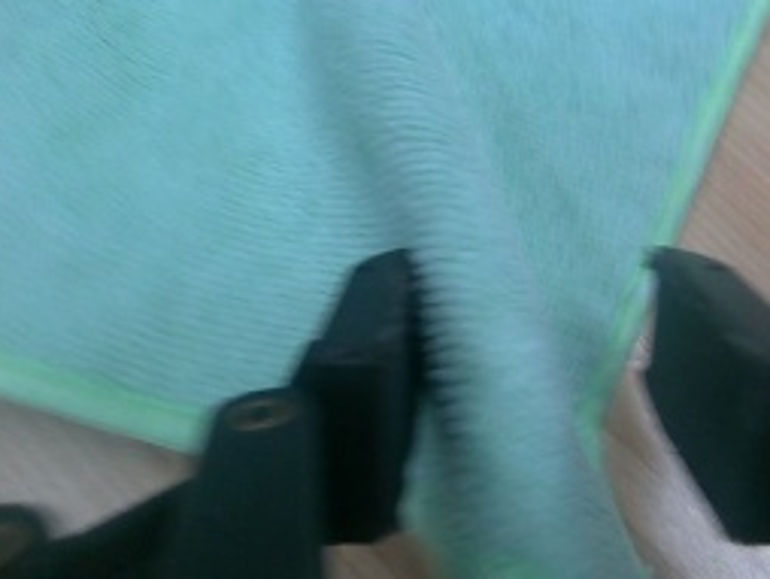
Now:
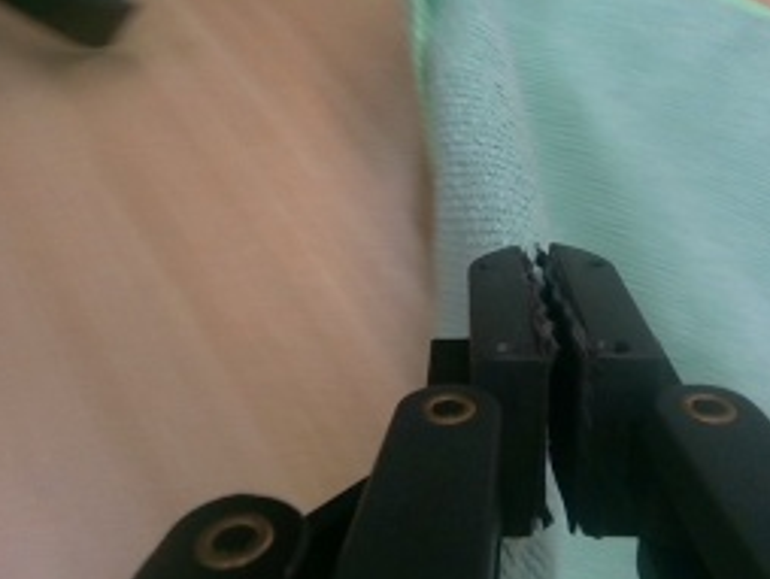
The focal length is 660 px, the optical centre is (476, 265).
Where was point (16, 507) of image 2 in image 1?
out of view
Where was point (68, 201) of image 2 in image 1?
out of view
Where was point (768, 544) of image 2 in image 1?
on the gripper
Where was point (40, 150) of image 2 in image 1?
out of view
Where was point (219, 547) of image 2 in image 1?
on the gripper
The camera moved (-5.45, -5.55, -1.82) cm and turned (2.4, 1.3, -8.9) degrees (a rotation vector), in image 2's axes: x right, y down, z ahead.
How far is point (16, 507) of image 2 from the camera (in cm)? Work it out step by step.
In image 1: out of view, so can't triangulate
Estimated depth ~ 15.3 cm
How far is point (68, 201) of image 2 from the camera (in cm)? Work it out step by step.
In image 1: out of view, so can't triangulate
Estimated depth ~ 18.9 cm
